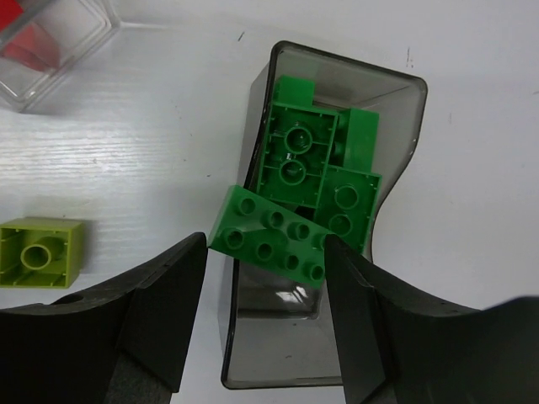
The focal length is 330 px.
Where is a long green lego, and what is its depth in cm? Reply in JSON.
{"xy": [269, 237], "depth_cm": 15.1}
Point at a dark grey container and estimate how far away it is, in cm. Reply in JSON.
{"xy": [278, 345], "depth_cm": 19.2}
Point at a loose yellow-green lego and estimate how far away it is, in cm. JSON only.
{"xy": [42, 251], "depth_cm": 17.0}
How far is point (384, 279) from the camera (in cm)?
9.2
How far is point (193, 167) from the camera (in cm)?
19.9
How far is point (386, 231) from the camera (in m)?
0.240
